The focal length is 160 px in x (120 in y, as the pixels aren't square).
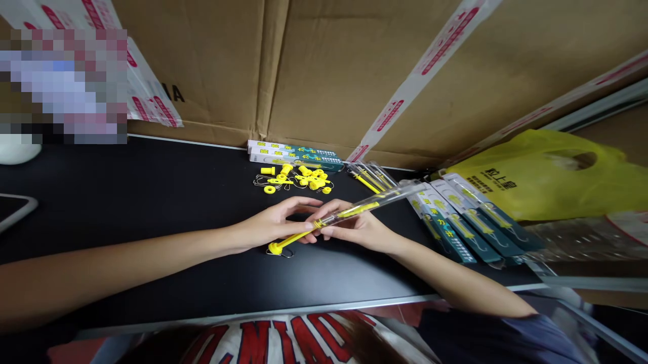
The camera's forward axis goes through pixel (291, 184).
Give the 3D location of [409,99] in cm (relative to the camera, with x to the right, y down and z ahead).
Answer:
(22.2, -21.4, 31.1)

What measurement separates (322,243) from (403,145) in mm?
379

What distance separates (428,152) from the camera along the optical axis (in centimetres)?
45.4

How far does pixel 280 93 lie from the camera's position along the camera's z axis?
0.962ft

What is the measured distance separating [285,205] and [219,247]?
0.104m

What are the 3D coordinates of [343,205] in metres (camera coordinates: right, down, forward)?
(0.072, 0.035, 0.225)

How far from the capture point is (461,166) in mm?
423

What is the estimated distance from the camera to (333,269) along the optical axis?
31.1 cm

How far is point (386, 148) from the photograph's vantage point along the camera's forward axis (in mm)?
428

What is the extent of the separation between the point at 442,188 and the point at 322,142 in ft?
1.090

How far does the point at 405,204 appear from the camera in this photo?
1.319ft

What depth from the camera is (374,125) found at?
362mm

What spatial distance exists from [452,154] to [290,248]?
0.563m

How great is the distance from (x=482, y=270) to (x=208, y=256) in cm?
51.4

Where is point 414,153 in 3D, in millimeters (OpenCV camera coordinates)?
(342, -118, 455)

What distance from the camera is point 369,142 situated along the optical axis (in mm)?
407

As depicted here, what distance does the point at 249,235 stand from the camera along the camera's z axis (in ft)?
0.633
